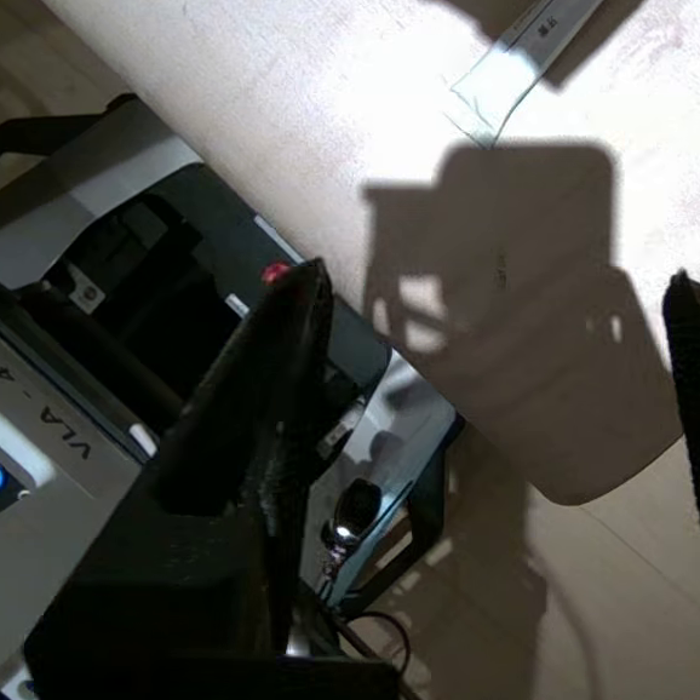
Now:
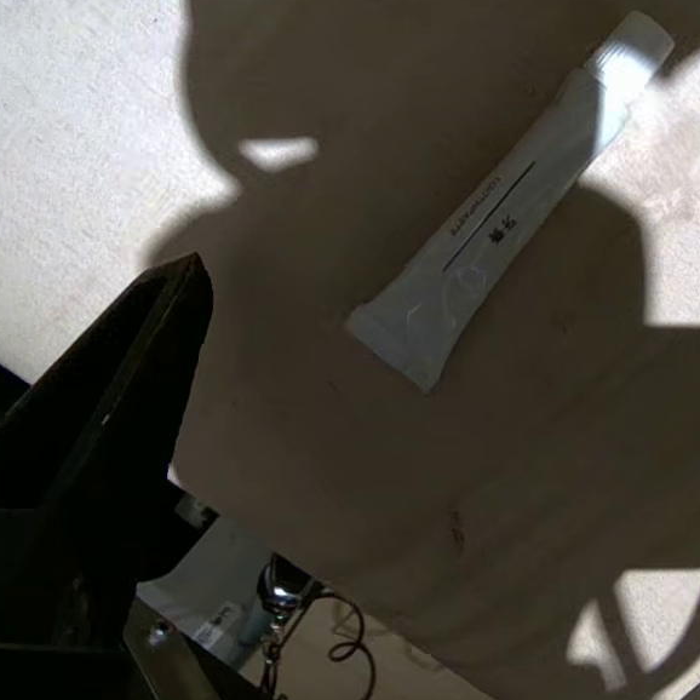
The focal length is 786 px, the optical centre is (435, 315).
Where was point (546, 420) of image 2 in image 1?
[572, 191]
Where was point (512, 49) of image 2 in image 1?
out of view
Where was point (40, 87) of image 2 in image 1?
out of view
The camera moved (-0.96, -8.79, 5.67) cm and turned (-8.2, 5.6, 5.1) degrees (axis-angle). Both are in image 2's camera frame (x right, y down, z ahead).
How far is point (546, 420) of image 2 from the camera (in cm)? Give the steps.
Match in image 1: (572, 191)
Lens distortion: small
With the camera's turn undone = (572, 191) rotated by (8.2, -5.6, -5.1) degrees = (480, 66)
Disparity in y = 66 − 420 = -354 px
Pixels from centre = 66 − 315 = -249 px
Depth = (focal length × move down − pixels from centre × move ahead) / disparity = (786 × (-8.79) − (-249) × 5.67) / (-354) = (-6908.94 − (-1411.83)) / (-354) = -5497.11 / (-354) = 15.5 cm
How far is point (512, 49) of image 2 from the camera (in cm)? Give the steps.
Match in image 1: out of view, so can't triangulate
Estimated depth ≈ 13.3 cm
